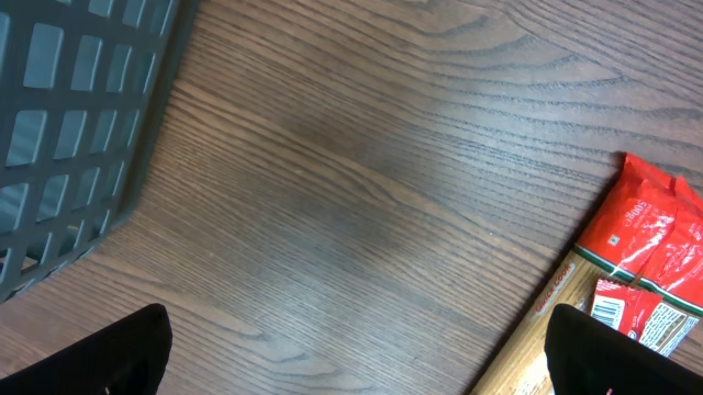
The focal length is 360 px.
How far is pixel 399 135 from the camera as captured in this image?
252mm

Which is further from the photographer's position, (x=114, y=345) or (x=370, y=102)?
(x=370, y=102)

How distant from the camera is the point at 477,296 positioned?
0.874ft

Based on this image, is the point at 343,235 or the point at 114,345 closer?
the point at 114,345

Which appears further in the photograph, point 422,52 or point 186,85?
point 186,85

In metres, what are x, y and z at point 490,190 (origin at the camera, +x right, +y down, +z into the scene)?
(0.096, -0.006, 0.250)

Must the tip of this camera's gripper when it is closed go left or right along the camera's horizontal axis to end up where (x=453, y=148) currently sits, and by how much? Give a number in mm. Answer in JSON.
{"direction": "right", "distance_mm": 71}

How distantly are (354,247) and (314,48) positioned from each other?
146 millimetres

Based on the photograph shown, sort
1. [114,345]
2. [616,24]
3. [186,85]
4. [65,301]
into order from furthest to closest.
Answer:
[65,301]
[186,85]
[616,24]
[114,345]

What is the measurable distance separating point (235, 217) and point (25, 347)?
260mm

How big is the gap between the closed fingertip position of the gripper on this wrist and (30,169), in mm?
166

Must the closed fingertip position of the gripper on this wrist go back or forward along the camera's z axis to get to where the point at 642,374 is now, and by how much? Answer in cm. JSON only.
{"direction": "back", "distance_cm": 3.4}

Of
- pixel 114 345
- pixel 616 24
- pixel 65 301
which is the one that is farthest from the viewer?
pixel 65 301

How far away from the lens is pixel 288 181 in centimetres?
26.9

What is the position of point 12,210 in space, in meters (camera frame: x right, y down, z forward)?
(-0.157, 0.005, 0.163)

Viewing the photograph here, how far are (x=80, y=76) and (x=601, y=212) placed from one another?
0.306 meters

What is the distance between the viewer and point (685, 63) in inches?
8.63

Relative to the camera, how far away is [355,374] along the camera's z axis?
0.294 meters

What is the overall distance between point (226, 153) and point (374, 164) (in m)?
0.113

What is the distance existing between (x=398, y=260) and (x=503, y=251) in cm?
7.6

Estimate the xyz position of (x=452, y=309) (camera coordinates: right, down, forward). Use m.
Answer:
(0.075, 0.085, 0.271)

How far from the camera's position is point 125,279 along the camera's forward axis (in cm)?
30.7

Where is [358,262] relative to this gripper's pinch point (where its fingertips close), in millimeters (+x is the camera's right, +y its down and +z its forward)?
(5, 16, 179)

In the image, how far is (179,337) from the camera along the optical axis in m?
0.311

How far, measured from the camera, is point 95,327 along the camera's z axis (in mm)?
322

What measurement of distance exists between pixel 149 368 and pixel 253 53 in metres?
0.223

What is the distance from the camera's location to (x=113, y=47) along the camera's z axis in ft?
0.587
